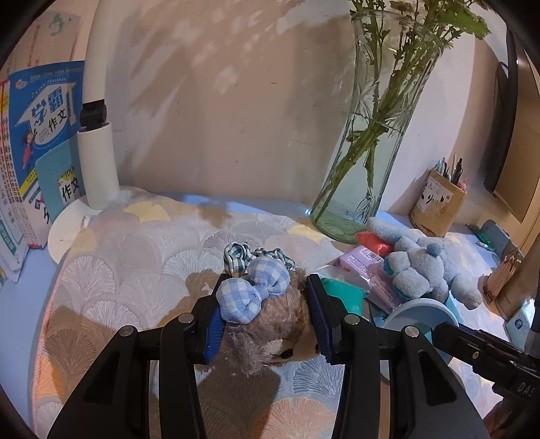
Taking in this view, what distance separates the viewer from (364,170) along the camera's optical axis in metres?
0.237

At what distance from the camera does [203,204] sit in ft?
0.885

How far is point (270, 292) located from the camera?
0.317ft

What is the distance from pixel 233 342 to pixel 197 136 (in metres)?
0.246

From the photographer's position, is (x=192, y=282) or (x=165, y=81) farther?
(x=165, y=81)

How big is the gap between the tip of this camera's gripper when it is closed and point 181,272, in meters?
0.081

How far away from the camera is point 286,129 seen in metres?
0.256

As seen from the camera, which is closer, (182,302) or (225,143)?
(182,302)

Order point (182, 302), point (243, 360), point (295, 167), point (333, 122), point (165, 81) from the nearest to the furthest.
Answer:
point (243, 360)
point (182, 302)
point (165, 81)
point (333, 122)
point (295, 167)

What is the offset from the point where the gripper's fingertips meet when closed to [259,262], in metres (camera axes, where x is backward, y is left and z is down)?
(0.023, 0.004, -0.016)

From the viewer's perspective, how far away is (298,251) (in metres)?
0.218

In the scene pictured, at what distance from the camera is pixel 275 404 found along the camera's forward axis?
3.77 inches

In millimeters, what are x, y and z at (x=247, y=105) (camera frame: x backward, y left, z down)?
(-229, 25, -151)

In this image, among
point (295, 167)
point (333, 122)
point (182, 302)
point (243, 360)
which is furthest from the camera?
point (295, 167)

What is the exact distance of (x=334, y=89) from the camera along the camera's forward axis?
0.225m

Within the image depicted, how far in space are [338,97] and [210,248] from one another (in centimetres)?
25.0

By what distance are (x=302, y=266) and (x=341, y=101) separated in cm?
22.4

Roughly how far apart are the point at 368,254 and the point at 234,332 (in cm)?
16.4

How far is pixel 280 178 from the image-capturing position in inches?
11.79

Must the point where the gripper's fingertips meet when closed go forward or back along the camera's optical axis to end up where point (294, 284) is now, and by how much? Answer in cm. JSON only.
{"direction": "back", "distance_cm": 2.2}

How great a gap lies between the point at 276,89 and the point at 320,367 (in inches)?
11.50

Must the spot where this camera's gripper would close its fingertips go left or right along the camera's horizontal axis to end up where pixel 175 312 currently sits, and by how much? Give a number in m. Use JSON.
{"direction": "left", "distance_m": 0.069}

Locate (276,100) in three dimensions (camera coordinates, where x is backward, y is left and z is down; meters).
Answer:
(-0.229, -0.011, -0.159)

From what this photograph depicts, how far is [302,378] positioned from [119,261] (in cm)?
17.1

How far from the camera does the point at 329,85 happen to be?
22.0cm

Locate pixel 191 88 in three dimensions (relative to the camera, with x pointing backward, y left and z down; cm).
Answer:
(-20.2, 9.4, -17.0)
